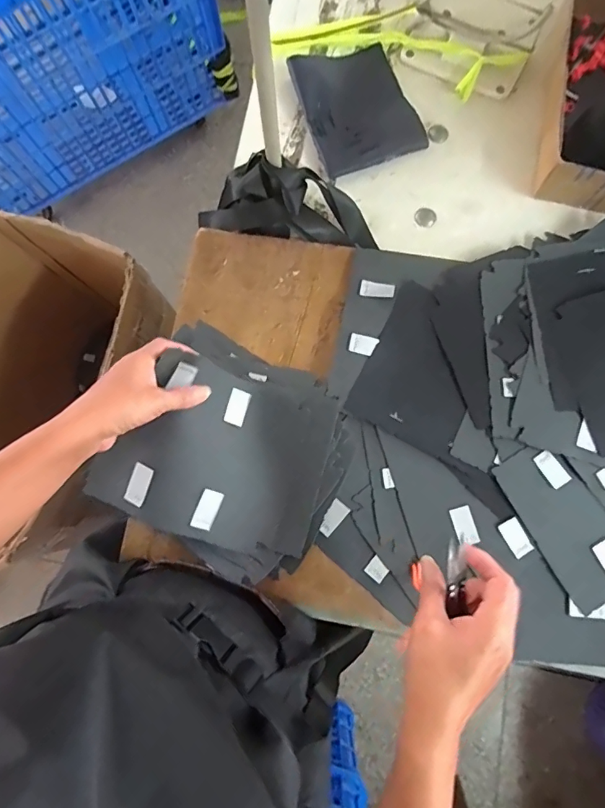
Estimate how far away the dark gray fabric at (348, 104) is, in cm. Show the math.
Opposite edges: (299, 54), (342, 176)
Real span ≈ 16.0 cm
Apparent span = √((342 - 299)² + (176 - 54)²) = 129 px
Focal length ≈ 450 px
Depth = focal length × real span / apparent span = 450 × 16.0 / 129 = 55.8 cm
